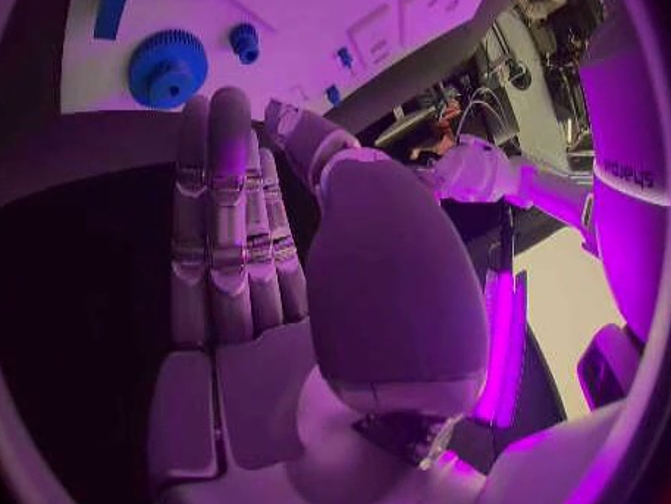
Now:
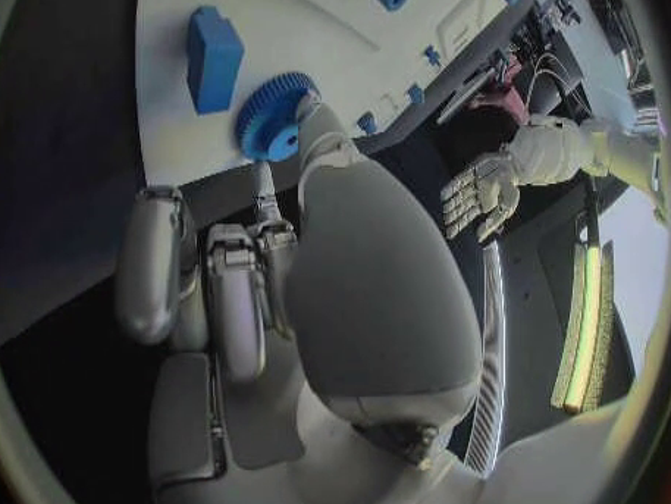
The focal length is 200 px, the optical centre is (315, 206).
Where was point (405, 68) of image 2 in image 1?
[319, 65]
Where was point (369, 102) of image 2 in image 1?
[278, 88]
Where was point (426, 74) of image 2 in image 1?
[345, 78]
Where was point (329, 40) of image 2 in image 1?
[215, 7]
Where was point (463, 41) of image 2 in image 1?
[383, 54]
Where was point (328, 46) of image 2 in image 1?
[215, 13]
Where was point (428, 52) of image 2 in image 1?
[341, 53]
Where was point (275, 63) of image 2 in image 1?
[163, 19]
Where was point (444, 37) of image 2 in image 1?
[356, 41]
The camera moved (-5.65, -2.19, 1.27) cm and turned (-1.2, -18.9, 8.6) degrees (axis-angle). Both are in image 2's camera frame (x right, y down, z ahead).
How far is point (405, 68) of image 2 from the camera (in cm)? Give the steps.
Match in image 1: (319, 65)
Lens distortion: too large to triangulate
Depth by eye: about 20.1 cm
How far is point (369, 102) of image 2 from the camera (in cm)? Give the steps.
Match in image 1: (278, 88)
Lens distortion: too large to triangulate
Depth by eye: about 22.7 cm
